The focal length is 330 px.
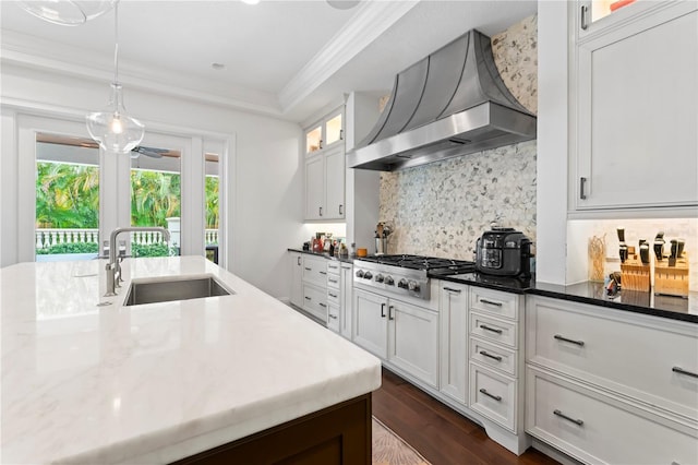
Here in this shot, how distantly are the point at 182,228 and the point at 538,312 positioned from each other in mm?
4057

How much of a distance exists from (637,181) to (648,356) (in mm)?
798

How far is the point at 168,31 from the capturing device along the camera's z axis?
304cm

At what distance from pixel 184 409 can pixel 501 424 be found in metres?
1.86

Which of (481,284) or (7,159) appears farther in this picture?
(7,159)

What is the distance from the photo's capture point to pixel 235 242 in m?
4.47

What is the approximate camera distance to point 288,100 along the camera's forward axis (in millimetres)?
4340

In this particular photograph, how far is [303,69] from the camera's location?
3738 mm

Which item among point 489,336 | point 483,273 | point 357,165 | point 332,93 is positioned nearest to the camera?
point 489,336

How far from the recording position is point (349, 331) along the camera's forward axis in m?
3.23

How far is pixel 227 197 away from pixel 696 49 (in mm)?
4374

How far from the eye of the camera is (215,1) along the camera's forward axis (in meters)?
2.63

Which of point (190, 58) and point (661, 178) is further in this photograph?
point (190, 58)

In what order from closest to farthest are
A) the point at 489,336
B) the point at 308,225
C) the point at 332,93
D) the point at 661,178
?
the point at 661,178, the point at 489,336, the point at 332,93, the point at 308,225

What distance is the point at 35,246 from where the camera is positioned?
11.5 feet

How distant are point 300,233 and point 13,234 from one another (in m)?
3.18

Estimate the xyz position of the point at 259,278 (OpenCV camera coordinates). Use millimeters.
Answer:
(-1275, 657, 4648)

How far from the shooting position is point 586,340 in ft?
5.07

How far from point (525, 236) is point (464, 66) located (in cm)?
138

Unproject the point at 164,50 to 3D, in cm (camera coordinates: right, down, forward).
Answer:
(-191, -187, 338)

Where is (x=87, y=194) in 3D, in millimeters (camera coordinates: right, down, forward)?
(-2940, -424, 3691)

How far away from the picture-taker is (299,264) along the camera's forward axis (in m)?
4.62
